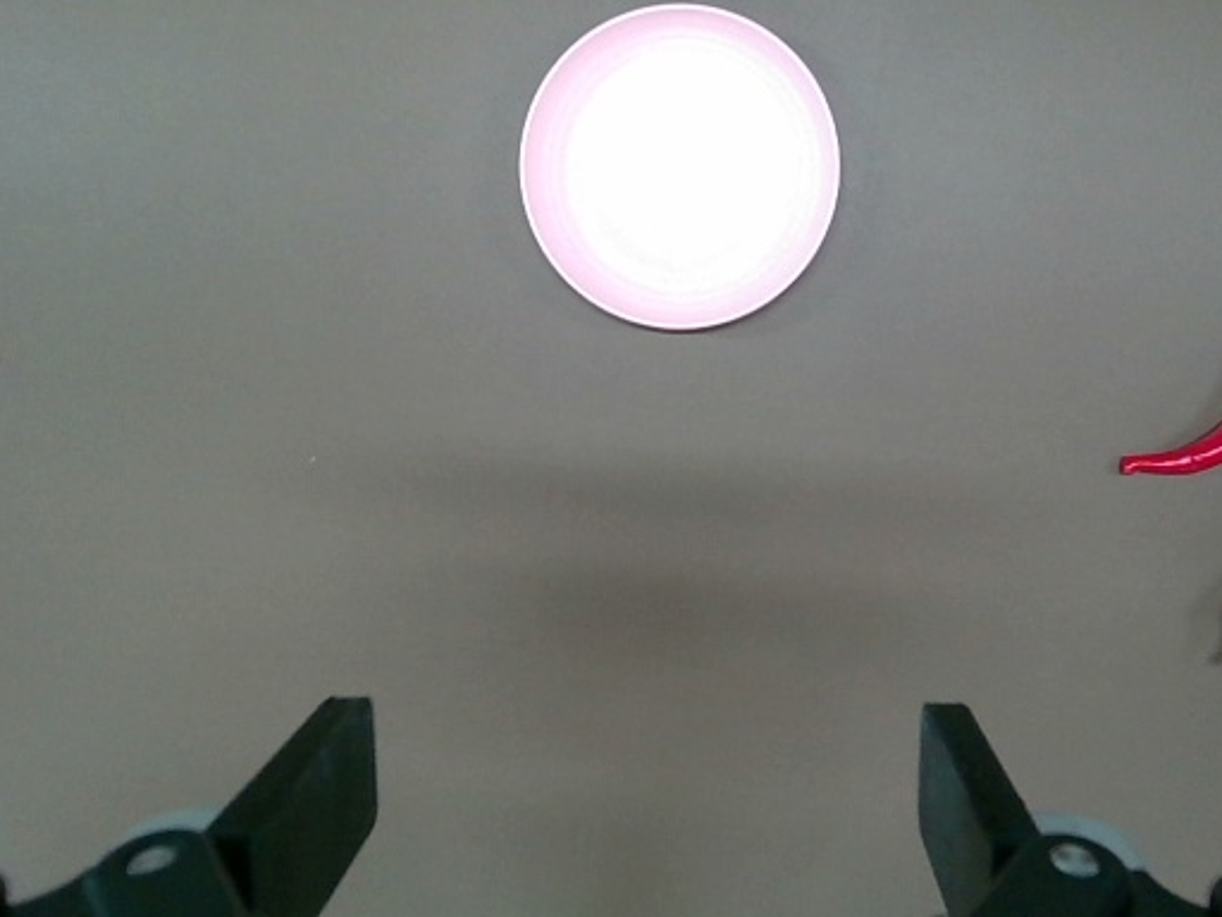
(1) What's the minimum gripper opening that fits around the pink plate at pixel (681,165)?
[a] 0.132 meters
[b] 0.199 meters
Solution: b
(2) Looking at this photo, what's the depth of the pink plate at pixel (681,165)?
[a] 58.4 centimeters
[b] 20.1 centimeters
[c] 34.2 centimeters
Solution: a
